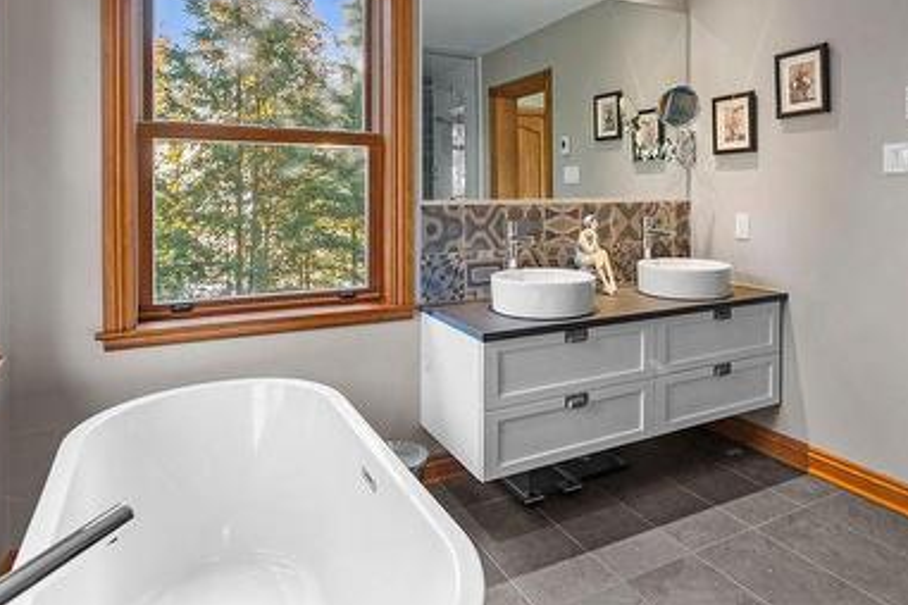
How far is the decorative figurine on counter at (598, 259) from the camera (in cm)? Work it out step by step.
Edge pixels: (585, 215), (611, 294)
True span ≈ 37.1 cm
Apparent span = √((611 - 585)² + (294 - 215)²) = 83 px
Focal length ≈ 590 px
Distance = focal length × true span / apparent span = 590 × 37.1 / 83 = 263.7 cm
